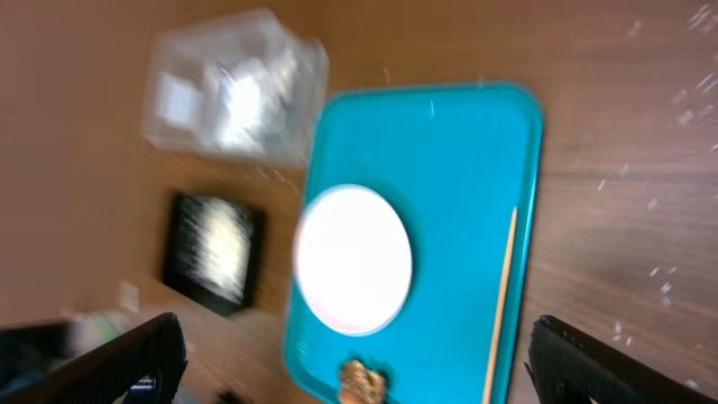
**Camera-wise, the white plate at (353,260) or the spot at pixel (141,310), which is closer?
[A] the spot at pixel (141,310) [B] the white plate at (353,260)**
B

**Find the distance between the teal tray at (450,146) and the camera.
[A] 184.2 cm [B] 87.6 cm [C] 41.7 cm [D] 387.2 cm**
C

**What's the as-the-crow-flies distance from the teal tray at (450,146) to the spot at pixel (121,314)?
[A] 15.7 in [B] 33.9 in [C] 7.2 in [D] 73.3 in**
B

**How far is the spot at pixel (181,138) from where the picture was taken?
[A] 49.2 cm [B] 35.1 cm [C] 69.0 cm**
C

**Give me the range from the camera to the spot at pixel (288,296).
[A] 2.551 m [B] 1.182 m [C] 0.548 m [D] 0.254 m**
C

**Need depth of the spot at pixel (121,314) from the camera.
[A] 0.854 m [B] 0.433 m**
A

